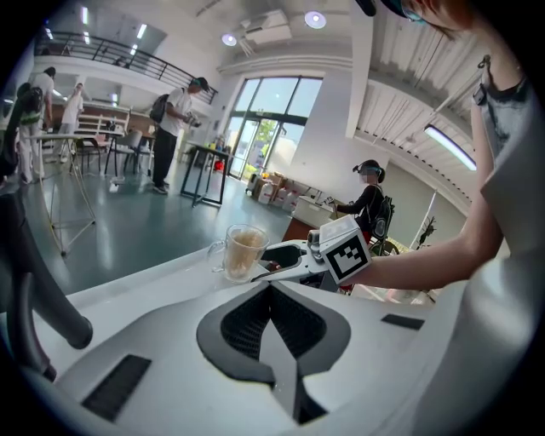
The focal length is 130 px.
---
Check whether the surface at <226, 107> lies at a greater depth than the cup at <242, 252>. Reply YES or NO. YES.
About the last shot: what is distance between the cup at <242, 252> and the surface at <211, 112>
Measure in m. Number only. 6.86
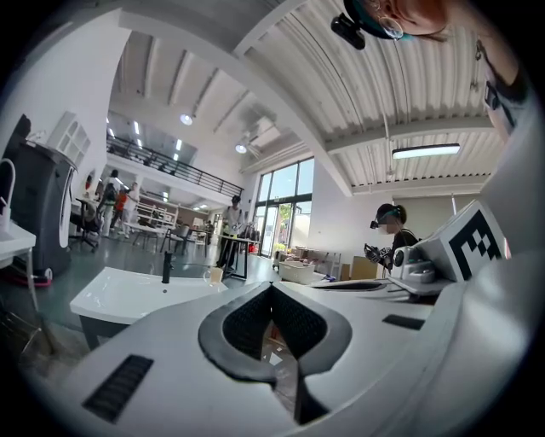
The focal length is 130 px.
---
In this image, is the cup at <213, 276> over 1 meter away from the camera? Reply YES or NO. NO.
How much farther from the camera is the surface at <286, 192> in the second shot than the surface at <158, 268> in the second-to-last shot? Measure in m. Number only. 5.44
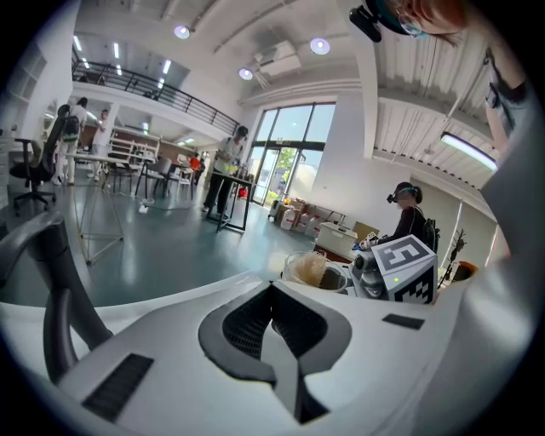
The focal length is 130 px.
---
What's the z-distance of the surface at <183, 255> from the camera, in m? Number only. 0.98
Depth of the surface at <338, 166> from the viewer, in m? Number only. 3.17
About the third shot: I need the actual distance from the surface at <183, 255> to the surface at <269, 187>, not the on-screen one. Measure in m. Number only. 4.20
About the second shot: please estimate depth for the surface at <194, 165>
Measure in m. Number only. 5.75
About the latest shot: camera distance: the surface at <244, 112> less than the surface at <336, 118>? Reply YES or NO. NO.
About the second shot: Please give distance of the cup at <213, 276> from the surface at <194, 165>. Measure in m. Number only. 6.81
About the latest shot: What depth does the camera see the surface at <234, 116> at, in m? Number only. 5.38
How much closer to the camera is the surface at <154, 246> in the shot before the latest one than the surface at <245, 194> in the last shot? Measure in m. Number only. 2.47
